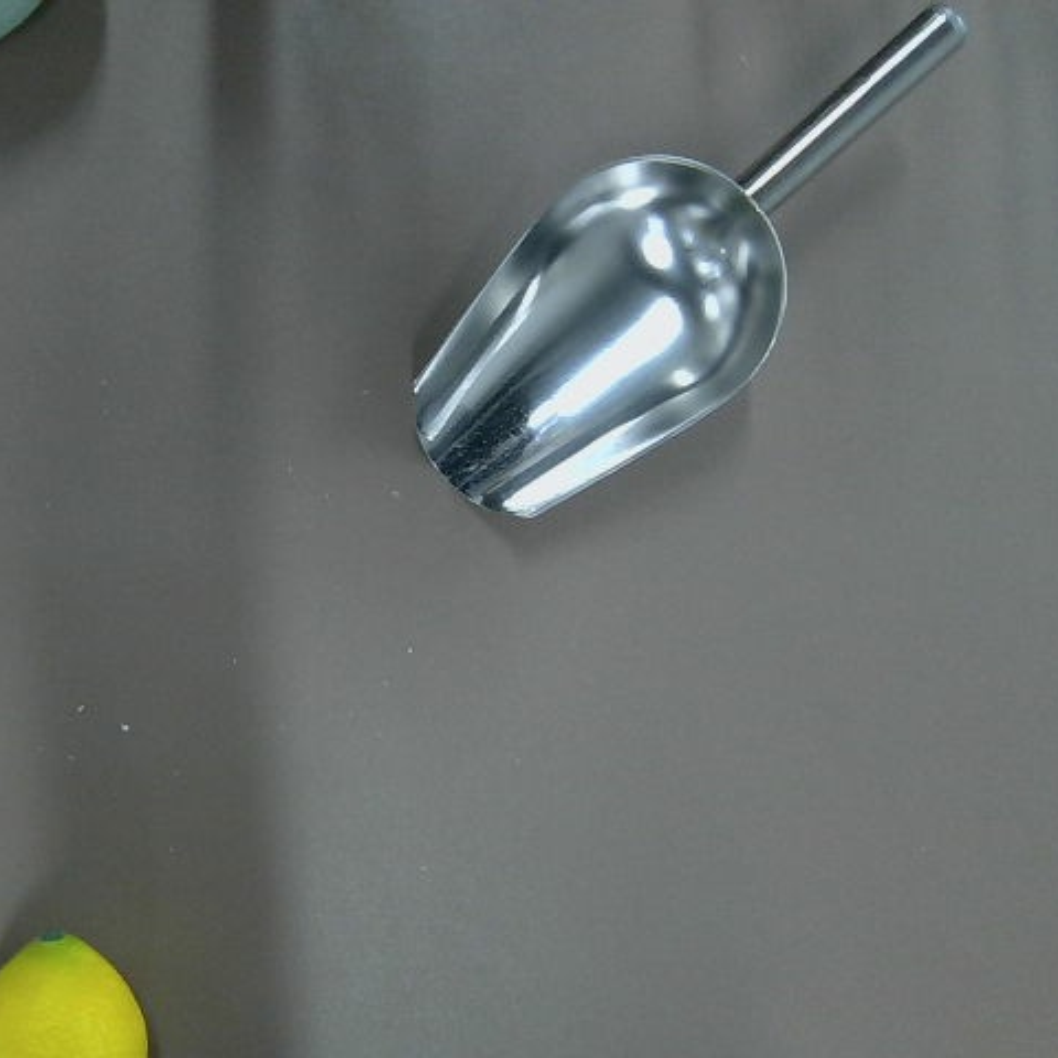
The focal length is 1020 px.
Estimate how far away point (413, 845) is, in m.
0.404
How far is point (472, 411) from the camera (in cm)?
39.1
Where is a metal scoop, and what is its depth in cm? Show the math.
Pixel: (602, 331)
Opposite edges: (622, 161), (779, 328)
Apparent size = √((779 − 622)² + (328 − 161)²) = 229 px
Physical size ≈ 8.3 cm
Depth = focal length × physical size ÷ apparent size = 1020 × 8.3 ÷ 229 = 37.0 cm
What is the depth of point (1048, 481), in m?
0.402
